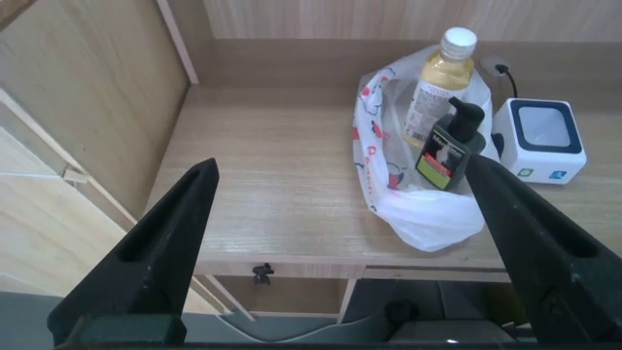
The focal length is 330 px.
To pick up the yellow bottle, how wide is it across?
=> 2.3 inches
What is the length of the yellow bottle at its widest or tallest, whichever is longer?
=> 7.2 inches
